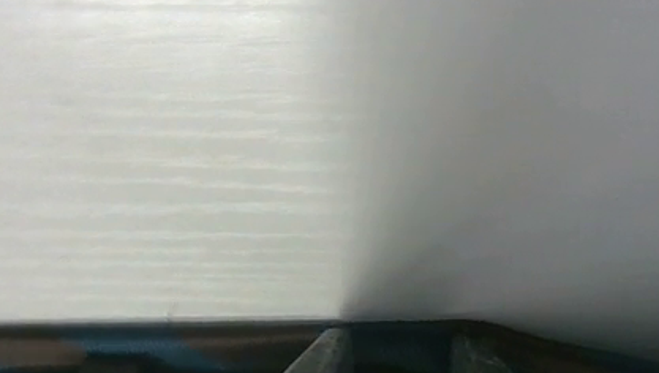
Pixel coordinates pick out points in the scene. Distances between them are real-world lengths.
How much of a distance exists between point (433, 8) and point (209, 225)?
0.06 meters

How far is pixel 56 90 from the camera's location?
0.12m

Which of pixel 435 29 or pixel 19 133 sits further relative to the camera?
pixel 19 133

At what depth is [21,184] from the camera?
0.14 m

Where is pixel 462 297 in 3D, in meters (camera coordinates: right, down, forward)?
(0.028, 0.023, 0.139)

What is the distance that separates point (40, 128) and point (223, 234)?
3.7 centimetres

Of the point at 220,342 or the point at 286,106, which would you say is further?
the point at 220,342

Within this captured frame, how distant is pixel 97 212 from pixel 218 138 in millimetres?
34

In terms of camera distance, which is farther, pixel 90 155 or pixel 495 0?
pixel 90 155

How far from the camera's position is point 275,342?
0.503ft

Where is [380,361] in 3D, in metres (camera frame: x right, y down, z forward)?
(0.011, 0.038, 0.148)

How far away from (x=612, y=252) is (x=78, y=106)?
98 mm

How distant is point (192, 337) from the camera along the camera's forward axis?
159mm

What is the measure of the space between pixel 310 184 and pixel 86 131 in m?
0.04

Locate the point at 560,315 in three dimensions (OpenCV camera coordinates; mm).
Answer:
(48, 27, 137)

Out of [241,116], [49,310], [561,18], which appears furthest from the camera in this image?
[49,310]

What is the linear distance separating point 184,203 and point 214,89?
0.03 meters

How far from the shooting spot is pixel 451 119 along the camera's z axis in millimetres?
111

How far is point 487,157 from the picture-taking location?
11.5 cm

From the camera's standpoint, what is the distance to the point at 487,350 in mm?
124

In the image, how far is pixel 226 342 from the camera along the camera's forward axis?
0.16 metres

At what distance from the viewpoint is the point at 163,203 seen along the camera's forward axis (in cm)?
13.5

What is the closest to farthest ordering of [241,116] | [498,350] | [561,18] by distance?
[561,18]
[241,116]
[498,350]
